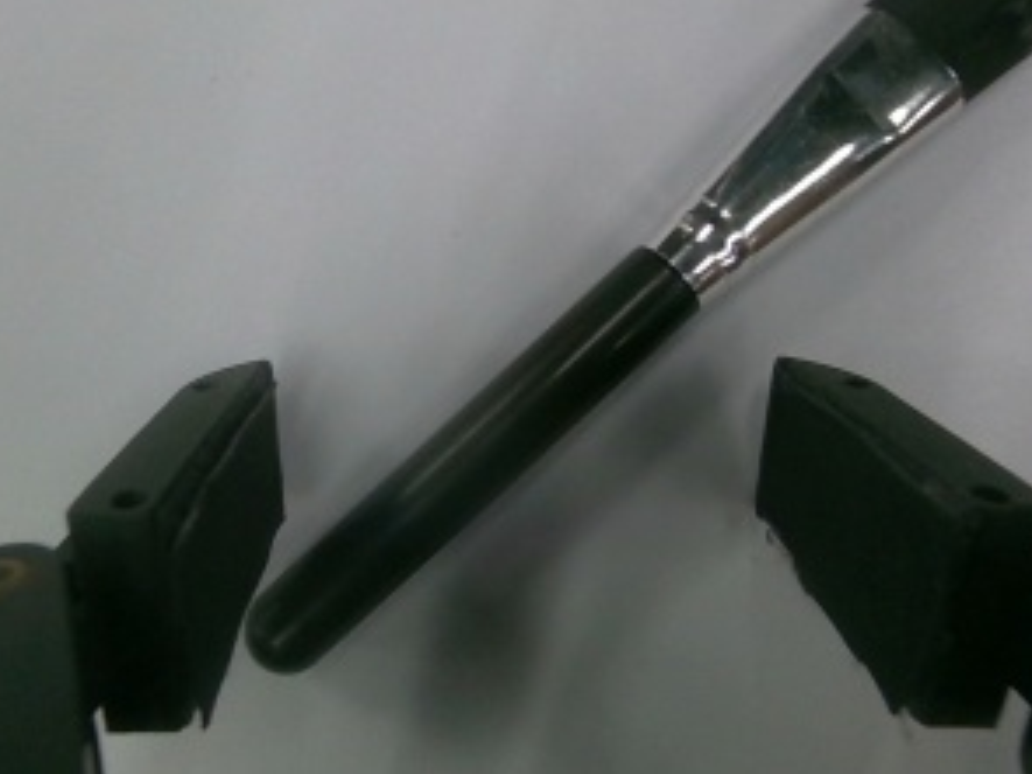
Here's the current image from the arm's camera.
Q1. If someone pokes the right side of the silver ferrule from the camera's perspective, does it slide farther or closer with respect to the handle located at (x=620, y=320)?
A1. Closer

Q2. Suppose the handle stays put and the silver ferrule is blown toward it. Would the silver ferrule drift to the right in the photo?
A2. No

Q3. A caption banner slides in from one edge of the photo. From which edge, top or bottom, must it come to cover the handle before the silver ferrule?
A3. Bottom

